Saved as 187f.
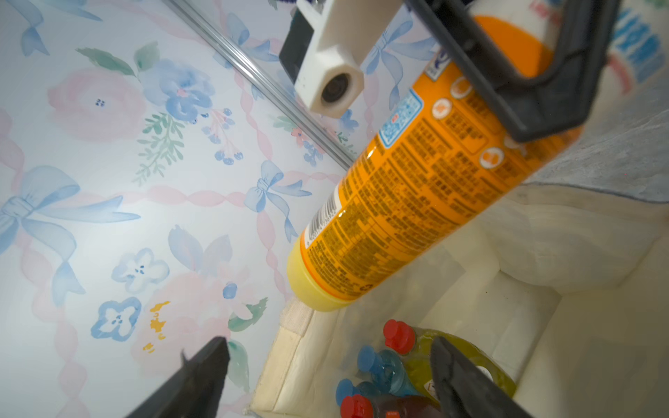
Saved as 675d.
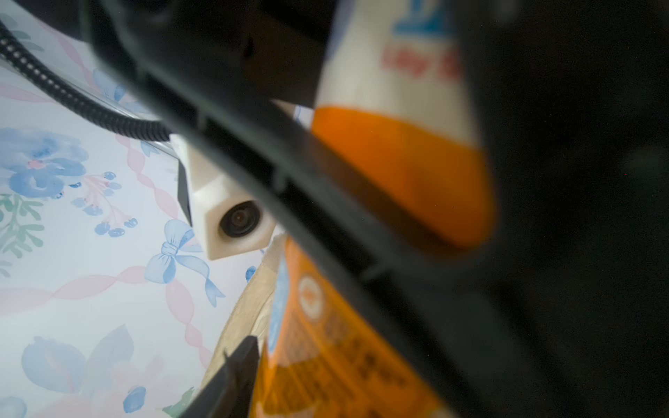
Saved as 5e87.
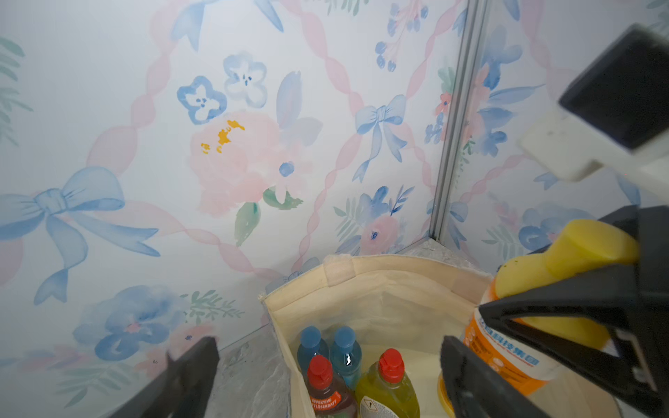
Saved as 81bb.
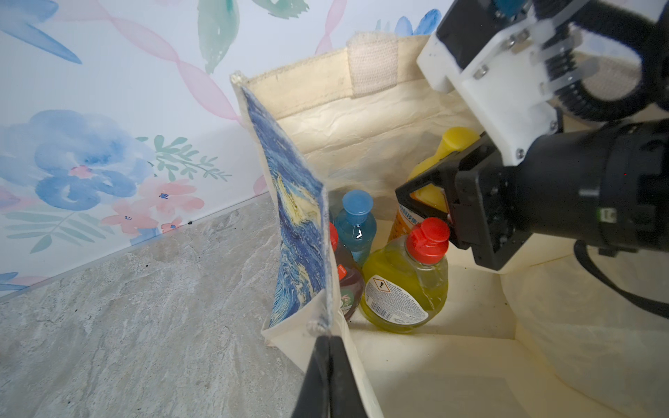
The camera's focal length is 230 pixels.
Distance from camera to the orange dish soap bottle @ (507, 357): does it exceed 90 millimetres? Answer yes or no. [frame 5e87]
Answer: Yes
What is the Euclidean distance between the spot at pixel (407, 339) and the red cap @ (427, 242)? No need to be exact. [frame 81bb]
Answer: distance from the spot at pixel (407, 339) to the red cap @ (427, 242) is roughly 190 millimetres
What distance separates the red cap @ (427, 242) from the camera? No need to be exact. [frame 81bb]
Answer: The depth of the red cap @ (427, 242) is 175 millimetres.
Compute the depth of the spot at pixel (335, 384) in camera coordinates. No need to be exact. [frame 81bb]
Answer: The range from the camera to the spot at pixel (335, 384) is 68 millimetres.
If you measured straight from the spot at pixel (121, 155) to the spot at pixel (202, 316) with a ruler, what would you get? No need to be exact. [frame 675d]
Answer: The distance of the spot at pixel (121, 155) from the spot at pixel (202, 316) is about 401 millimetres.
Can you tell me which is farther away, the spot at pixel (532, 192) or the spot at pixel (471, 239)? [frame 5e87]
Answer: Of the spot at pixel (532, 192) and the spot at pixel (471, 239), the one sitting further away is the spot at pixel (471, 239).
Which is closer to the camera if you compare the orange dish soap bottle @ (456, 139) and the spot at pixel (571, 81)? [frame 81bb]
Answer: Between the orange dish soap bottle @ (456, 139) and the spot at pixel (571, 81), the one more in the foreground is the spot at pixel (571, 81).
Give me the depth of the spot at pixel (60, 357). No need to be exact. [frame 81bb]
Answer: The camera sees the spot at pixel (60, 357) at a depth of 318 millimetres.
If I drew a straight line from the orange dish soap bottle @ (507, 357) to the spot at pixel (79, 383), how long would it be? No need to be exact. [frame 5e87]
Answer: Taking depth into account, the orange dish soap bottle @ (507, 357) and the spot at pixel (79, 383) are 633 millimetres apart.
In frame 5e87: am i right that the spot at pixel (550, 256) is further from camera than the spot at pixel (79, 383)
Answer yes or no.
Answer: No
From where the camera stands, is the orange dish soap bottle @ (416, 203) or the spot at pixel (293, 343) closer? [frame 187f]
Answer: When the orange dish soap bottle @ (416, 203) and the spot at pixel (293, 343) are compared by distance to the camera, the closer is the orange dish soap bottle @ (416, 203).
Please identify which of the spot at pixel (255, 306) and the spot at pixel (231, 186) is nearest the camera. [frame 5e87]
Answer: Looking at the spot at pixel (255, 306) and the spot at pixel (231, 186), what sits nearer the lens is the spot at pixel (231, 186).
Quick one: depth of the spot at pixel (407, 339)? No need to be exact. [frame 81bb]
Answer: The spot at pixel (407, 339) appears at a camera distance of 306 millimetres.
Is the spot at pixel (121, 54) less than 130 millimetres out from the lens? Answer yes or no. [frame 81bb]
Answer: No
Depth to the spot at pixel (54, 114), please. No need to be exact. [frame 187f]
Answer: From where the picture was taken, the spot at pixel (54, 114) is about 409 millimetres away.
